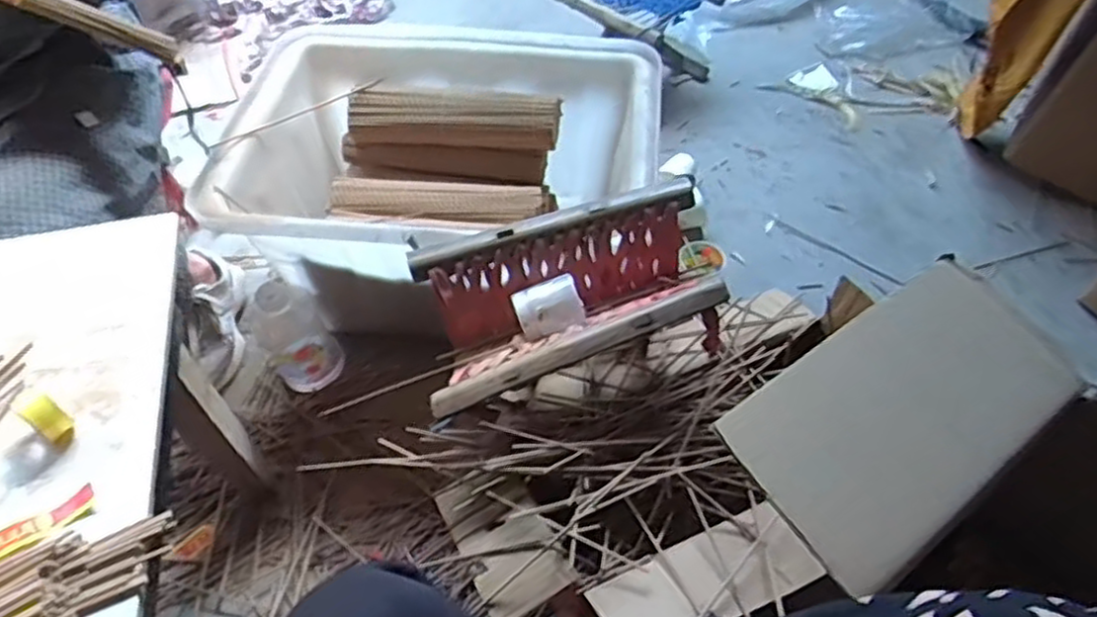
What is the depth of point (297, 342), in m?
1.01
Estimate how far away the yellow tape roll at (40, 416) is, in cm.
56.1
